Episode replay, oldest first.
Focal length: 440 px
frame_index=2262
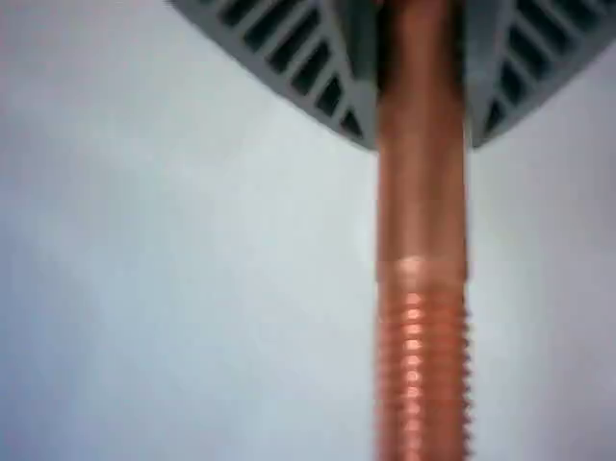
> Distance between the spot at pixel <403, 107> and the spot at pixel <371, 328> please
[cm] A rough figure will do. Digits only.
10
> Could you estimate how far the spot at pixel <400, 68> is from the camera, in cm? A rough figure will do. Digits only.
8
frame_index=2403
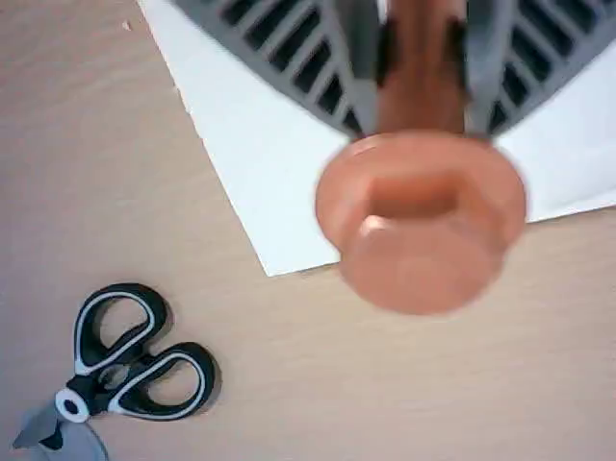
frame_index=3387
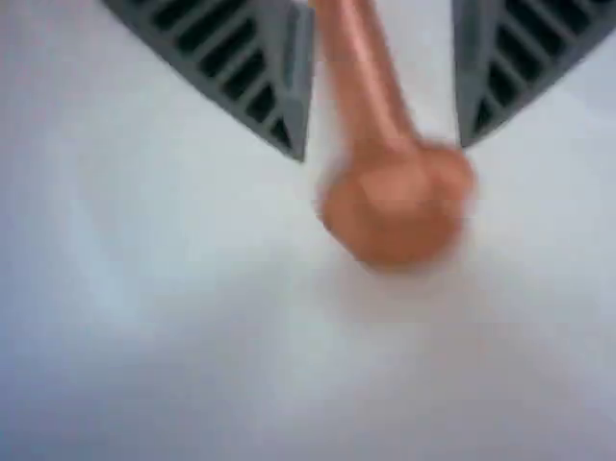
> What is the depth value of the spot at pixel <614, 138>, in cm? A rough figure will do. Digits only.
12
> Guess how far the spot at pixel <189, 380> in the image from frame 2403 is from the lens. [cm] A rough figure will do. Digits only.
27
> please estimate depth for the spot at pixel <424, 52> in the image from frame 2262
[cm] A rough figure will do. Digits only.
8
